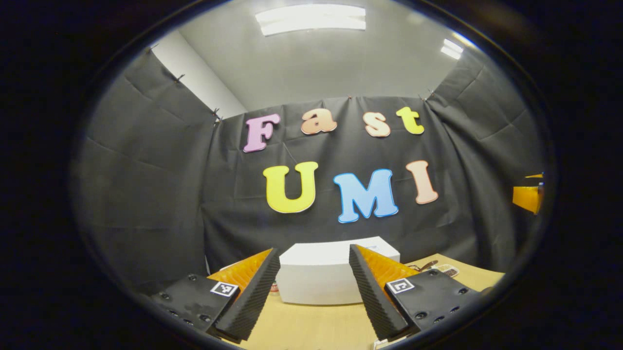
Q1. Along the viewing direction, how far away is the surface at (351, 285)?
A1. 39.1 cm

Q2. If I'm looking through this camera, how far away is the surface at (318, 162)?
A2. 97.7 cm

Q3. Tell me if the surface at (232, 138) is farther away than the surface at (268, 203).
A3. yes

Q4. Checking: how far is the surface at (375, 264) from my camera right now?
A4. 9.8 cm

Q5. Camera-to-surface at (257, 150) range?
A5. 107.0 cm

